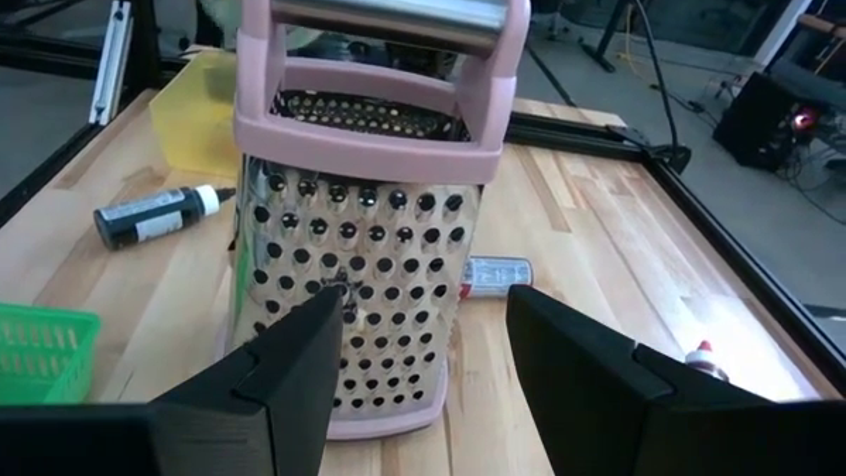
Q: Which side edge of the image is the small bottle at pixel (144, 219) not close to, left or right?
[A] left [B] right
A: [B] right
Q: Switching sharp focus from the grater to the small bottle at pixel (144, 219), should the focus distance move nearer or farther?
[A] farther [B] nearer
A: [A] farther
Q: Going to the small bottle at pixel (144, 219) and then back again, does the gripper move leftward first, in the camera's view?
[A] no [B] yes
A: [B] yes
Q: If you slide a card upward over the picture from the bottom, which of the grater or the small bottle at pixel (144, 219) disappears later?
[A] the small bottle [B] the grater
A: [B] the grater
Q: Would the lens need a longer focus distance for the grater than for the small bottle at pixel (144, 219)?
[A] yes [B] no
A: [B] no
